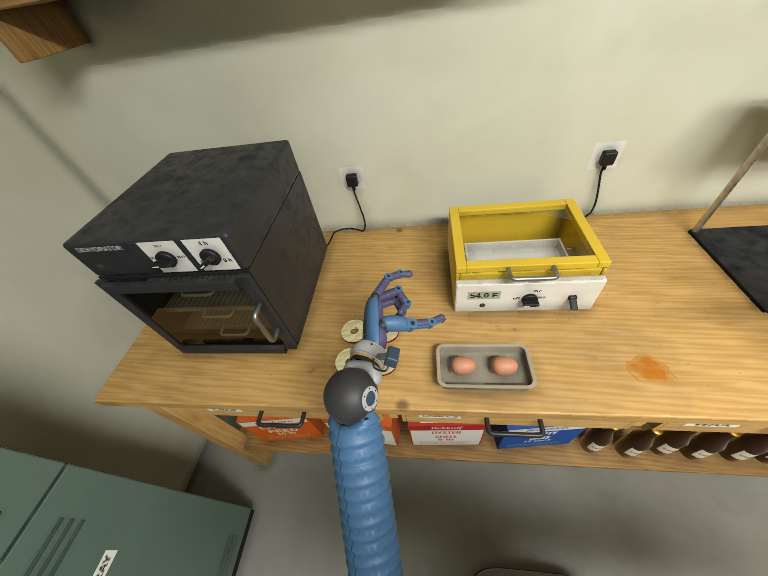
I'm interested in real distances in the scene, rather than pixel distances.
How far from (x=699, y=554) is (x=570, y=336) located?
113.3cm

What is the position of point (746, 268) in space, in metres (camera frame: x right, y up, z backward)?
(0.933, 0.050, -0.774)

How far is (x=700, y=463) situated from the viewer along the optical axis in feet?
3.390

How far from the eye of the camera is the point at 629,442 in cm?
101.0

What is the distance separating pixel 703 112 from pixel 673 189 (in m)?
0.227

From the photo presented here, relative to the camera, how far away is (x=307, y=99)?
0.814m

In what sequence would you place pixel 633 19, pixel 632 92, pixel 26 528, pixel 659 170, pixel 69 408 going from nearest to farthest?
pixel 26 528
pixel 633 19
pixel 632 92
pixel 659 170
pixel 69 408

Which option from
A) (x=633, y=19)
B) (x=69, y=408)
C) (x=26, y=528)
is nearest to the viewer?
(x=26, y=528)

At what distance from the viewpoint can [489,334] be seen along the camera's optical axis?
0.761 metres

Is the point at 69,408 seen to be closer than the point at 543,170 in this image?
No

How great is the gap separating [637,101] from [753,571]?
1.601 m

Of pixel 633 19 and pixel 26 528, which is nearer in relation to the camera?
pixel 26 528

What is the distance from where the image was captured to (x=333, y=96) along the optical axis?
804 mm

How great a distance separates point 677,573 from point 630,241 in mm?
1186

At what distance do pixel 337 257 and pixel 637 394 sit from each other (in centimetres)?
86.3

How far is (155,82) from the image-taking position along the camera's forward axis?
0.810 meters

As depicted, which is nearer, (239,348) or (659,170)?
(239,348)

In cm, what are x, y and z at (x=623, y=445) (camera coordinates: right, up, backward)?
(82.9, -54.5, -104.2)

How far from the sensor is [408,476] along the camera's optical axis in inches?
53.33

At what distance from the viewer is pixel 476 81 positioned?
75.5 cm

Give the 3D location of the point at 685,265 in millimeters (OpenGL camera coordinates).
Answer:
(822, 61, -820)

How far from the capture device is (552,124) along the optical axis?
0.815m

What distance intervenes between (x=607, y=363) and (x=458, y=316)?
34.2 centimetres
